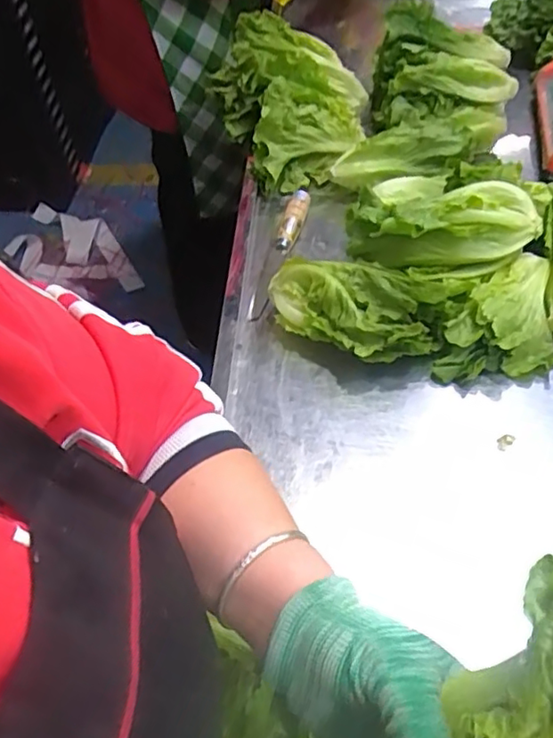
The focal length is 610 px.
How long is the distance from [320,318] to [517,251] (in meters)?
0.23

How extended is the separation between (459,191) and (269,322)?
24.9 centimetres

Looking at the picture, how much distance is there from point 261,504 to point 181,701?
0.11 meters

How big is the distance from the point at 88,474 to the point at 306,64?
28.87 inches

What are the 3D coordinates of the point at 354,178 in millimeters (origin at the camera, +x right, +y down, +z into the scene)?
(99, -237, 785)

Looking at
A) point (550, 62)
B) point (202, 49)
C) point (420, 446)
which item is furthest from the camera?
point (202, 49)

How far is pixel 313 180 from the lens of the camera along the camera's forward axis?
0.85 m

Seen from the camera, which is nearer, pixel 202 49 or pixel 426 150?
pixel 426 150

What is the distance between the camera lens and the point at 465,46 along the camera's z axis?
83.7 cm

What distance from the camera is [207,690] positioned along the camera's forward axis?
11.00 inches

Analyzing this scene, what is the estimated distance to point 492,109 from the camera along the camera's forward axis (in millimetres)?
834

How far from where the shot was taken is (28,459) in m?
0.23

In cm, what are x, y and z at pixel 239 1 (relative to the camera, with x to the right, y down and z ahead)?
(-5.4, -53.8, 94.0)

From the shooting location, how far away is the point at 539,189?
2.322 ft

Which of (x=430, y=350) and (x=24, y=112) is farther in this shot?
(x=24, y=112)

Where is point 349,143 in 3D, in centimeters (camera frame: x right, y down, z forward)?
(9.5, -29.1, 81.4)

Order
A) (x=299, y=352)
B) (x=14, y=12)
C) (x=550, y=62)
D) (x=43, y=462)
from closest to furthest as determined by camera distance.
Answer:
1. (x=43, y=462)
2. (x=299, y=352)
3. (x=550, y=62)
4. (x=14, y=12)

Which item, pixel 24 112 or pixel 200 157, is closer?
pixel 200 157

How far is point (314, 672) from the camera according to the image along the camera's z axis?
0.27 metres

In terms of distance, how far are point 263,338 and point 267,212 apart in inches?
10.24

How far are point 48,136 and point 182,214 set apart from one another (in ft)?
2.73

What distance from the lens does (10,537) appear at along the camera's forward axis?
217mm

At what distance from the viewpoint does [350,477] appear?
0.56 metres
